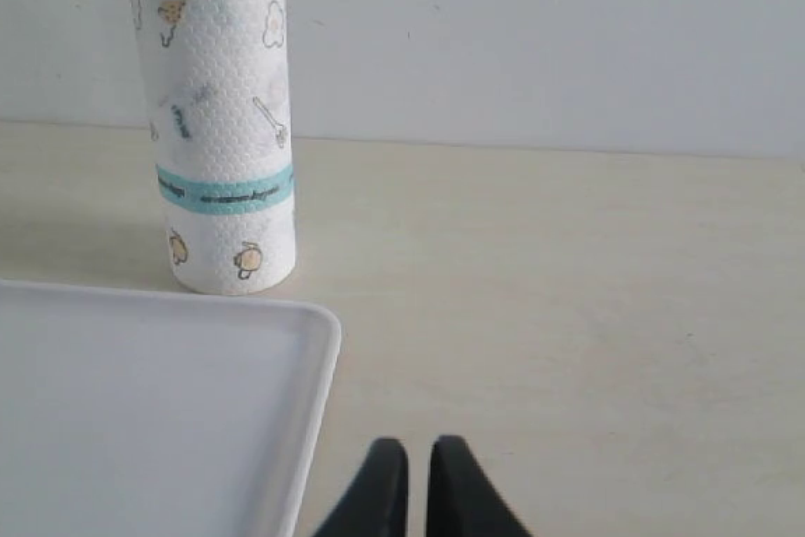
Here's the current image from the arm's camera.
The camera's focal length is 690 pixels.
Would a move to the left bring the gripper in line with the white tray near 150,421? Yes
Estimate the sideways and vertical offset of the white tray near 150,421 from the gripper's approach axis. 13.8 cm to the left, 10.8 cm down
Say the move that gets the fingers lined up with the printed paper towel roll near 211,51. 10.8 cm to the left, 6.8 cm up
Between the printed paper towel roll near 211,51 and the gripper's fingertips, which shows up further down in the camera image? The gripper's fingertips
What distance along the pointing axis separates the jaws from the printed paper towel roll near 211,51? Around 28.6 cm
